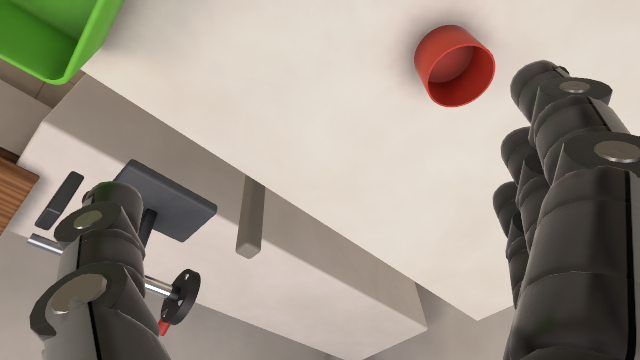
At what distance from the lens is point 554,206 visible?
0.064m

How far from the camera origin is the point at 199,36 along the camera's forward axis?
1.659 ft

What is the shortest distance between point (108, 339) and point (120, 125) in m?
1.264

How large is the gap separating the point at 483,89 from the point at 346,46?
7.79 inches

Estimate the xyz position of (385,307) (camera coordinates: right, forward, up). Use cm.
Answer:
(30.6, 173.1, -59.6)

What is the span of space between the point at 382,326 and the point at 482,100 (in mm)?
1517

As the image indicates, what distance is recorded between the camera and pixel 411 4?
19.48 inches

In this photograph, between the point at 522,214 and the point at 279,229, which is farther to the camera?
the point at 279,229

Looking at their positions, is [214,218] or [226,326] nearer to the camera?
[214,218]

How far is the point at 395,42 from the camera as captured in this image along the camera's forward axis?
1.731ft

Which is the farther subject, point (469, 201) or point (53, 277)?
point (53, 277)

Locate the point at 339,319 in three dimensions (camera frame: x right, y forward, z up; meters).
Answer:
(0.094, 1.775, -0.669)

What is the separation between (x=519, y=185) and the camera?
4.56 inches

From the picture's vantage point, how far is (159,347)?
0.079m

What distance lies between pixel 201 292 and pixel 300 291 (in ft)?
1.362

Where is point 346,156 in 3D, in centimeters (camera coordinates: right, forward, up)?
(4.7, 65.9, 4.2)

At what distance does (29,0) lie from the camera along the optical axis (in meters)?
0.458

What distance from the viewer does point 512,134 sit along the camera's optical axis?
12.9cm

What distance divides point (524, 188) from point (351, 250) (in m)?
1.720

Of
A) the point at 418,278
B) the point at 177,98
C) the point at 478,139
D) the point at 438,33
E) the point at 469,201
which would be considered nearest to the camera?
the point at 438,33

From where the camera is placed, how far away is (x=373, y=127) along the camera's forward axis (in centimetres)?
62.2

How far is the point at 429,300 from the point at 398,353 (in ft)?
1.172

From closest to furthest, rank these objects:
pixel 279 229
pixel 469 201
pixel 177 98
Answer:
pixel 177 98, pixel 469 201, pixel 279 229
